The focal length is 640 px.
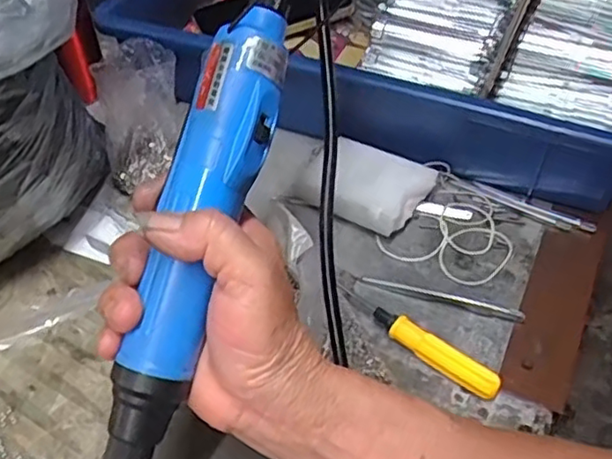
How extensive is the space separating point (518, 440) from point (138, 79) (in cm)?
32.4

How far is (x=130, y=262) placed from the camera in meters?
0.273

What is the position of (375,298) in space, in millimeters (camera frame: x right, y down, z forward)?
(45, 45, 421)

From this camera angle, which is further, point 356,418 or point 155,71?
point 155,71

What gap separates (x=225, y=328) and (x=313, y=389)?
0.044 meters

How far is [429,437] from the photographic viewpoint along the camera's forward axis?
26.9 centimetres

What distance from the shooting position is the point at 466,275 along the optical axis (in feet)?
1.386

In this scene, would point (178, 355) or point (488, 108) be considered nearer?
point (178, 355)

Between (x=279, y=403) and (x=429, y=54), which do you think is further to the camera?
(x=429, y=54)

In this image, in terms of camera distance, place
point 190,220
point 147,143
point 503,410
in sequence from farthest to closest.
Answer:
point 147,143 → point 503,410 → point 190,220

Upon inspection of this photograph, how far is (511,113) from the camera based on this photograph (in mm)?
411

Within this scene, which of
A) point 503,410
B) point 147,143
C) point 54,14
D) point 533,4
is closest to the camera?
point 54,14

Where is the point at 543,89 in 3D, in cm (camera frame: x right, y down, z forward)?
(17.0, -10.0, 45.9)

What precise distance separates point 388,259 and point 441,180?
0.084m

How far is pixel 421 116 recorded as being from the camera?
0.445m

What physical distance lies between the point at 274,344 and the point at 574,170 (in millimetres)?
267

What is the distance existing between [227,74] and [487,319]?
22.7cm

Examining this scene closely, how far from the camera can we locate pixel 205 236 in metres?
0.248

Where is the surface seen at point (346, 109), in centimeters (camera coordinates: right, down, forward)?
(3.0, -8.9, 47.3)

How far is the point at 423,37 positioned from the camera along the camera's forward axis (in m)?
0.511

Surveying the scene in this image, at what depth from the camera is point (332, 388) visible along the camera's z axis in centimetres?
26.4

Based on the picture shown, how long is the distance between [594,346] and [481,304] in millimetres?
769

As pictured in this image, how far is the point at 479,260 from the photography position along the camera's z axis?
1.407 feet
